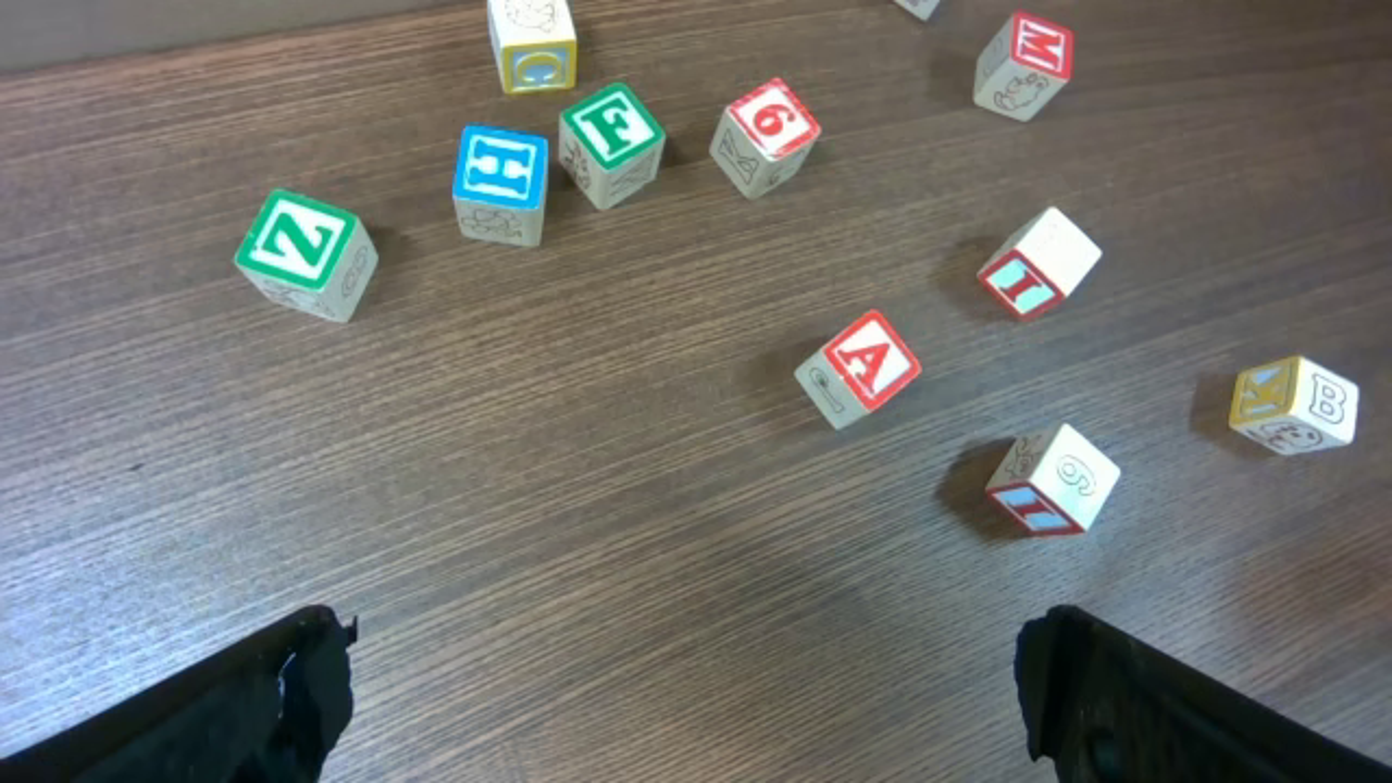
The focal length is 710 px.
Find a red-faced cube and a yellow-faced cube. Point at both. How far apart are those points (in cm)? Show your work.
Red-faced cube: pixel (766, 131), depth ≈ 27.2 cm
Yellow-faced cube: pixel (549, 66), depth ≈ 27.8 cm
Difference across the image ≈ 9.0 cm
Depth difference = 27.8 − 27.2 = 0.6 cm
Straight-line distance = √(difference across the image² + depth difference²) = √(9.0² + 0.6²) = 9.0 cm
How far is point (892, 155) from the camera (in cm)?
31.9
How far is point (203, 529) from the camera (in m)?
0.23
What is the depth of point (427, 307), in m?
0.26
